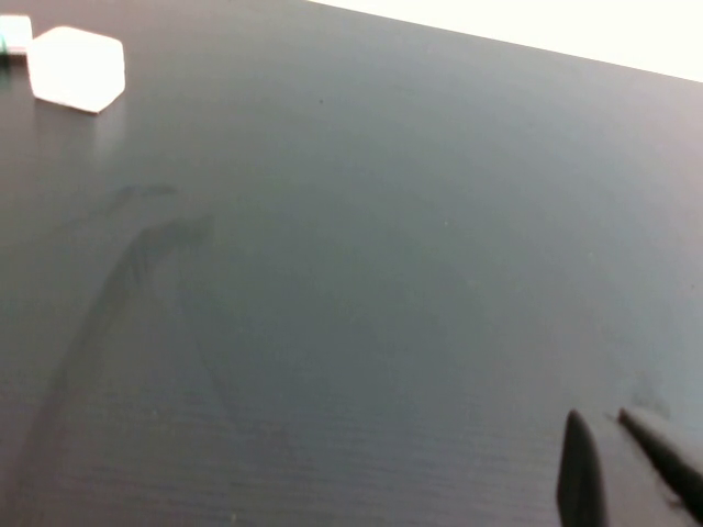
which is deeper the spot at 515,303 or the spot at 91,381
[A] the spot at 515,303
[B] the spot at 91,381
[A]
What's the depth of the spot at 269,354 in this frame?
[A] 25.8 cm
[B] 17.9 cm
[A]
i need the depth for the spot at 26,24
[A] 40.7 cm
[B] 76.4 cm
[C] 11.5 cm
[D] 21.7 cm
[A]
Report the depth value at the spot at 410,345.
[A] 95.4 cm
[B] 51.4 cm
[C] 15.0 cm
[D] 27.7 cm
[D]
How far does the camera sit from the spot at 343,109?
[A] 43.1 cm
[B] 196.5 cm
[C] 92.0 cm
[A]
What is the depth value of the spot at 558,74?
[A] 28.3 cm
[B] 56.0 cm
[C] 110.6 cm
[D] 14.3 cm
[B]
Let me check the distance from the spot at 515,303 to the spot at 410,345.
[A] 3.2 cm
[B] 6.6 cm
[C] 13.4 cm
[B]
